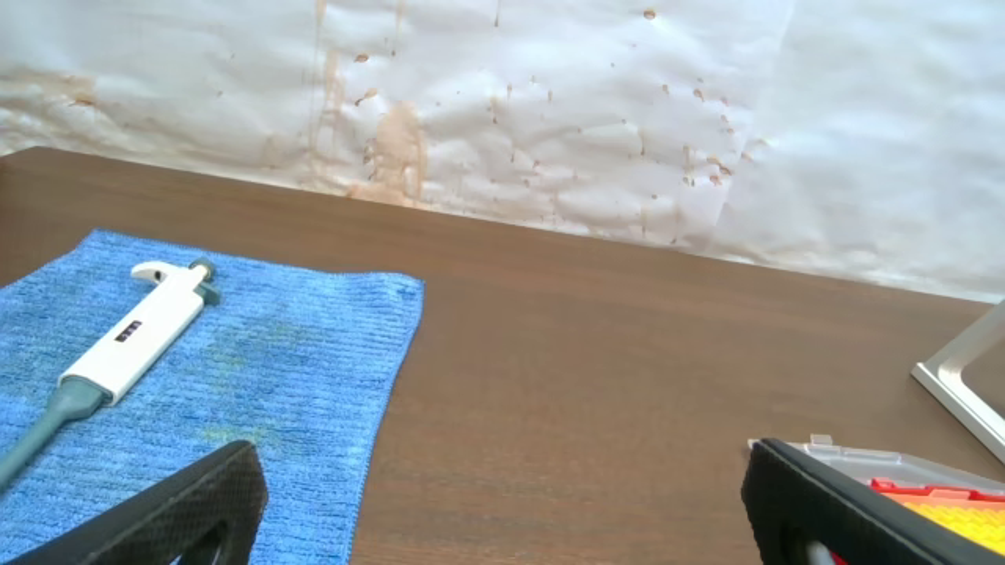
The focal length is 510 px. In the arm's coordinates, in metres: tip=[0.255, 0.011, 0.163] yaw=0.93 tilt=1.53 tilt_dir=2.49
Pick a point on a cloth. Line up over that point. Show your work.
Cloth: pixel (274, 375)
Spot straight below the gripper: below the picture
Gap right in the picture ~ -0.133 m
Gap up in the picture ~ 0.193 m
Picture right, in the arm's axes = (cos(yaw), sin(yaw)) = (cos(0.93), sin(0.93)) = (0.598, 0.802)
Picture up, in the arm's axes = (-sin(yaw), cos(yaw)) = (-0.802, 0.598)
Move = gap right * picture right + gap up * picture up = -0.133 * (0.598, 0.802) + 0.193 * (-0.802, 0.598) = (-0.234, 0.009) m
New position = tip + move = (0.255, 0.011) + (-0.234, 0.009) = (0.021, 0.020) m
Length of the move = sqrt((-0.234)**2 + 0.009**2) = 0.234 m
Lined up already (within 0.02 m)? 0.234 >= 0.02, so no
